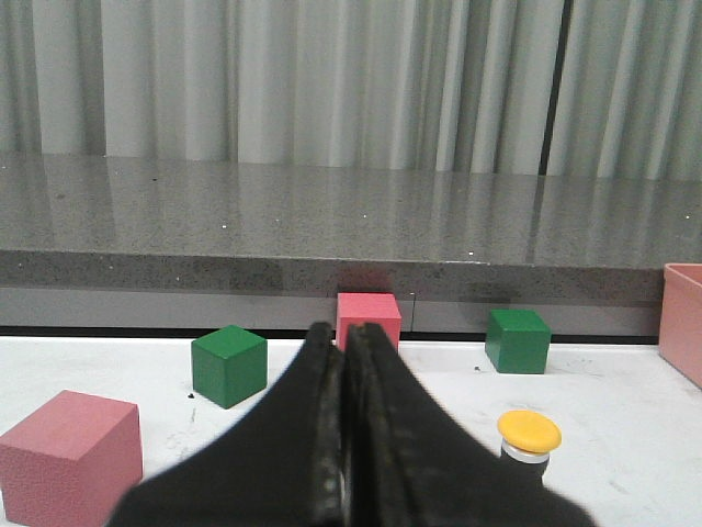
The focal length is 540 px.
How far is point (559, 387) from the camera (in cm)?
52.5
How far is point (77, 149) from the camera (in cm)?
113.5
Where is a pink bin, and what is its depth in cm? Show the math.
Location: (681, 318)
Edges: (680, 264), (680, 371)
Apparent span = 371 - 264 = 107 px
True span ~ 11.3 cm
Distance from the camera = focal length * true span / apparent span = 540 * 11.3 / 107 = 57.0 cm
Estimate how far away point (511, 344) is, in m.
0.54
